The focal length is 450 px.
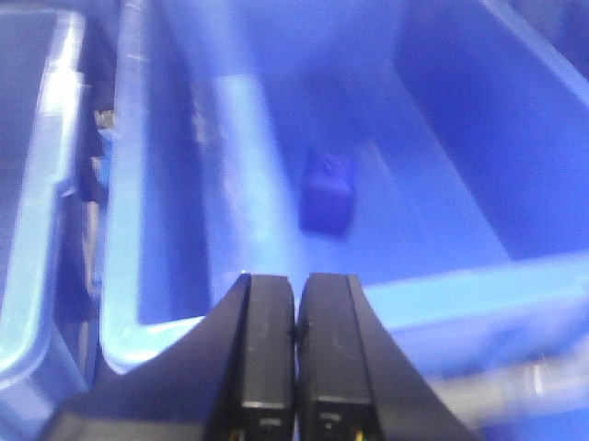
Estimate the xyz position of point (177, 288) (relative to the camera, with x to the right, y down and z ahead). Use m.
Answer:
(-0.077, 0.063, 0.331)

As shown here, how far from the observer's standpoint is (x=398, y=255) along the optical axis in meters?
0.437

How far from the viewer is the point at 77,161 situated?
0.306 meters

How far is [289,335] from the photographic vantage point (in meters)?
0.096

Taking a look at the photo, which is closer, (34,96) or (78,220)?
(78,220)

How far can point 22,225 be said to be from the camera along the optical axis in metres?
0.249

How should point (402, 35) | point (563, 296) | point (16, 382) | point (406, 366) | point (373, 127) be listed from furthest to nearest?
point (402, 35) → point (373, 127) → point (563, 296) → point (16, 382) → point (406, 366)

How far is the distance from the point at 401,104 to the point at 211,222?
11.77 inches

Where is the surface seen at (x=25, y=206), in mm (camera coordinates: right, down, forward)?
(-144, 2, 258)

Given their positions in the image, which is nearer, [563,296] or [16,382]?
[16,382]

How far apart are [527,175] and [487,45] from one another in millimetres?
132

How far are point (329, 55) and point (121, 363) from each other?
52.0 cm

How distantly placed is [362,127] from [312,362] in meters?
0.504

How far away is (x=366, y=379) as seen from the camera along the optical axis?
3.05 inches

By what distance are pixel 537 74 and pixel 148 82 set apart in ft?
1.029

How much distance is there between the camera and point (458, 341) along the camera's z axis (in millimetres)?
294

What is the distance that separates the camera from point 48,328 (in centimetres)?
22.2

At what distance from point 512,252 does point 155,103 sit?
13.65 inches

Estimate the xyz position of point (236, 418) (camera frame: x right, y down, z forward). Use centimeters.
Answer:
(-0.8, 3.7, 7.8)

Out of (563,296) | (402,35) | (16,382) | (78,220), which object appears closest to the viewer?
(16,382)

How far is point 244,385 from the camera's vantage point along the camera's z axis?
8.2cm

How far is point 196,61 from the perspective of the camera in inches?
23.39

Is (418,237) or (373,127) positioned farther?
(373,127)
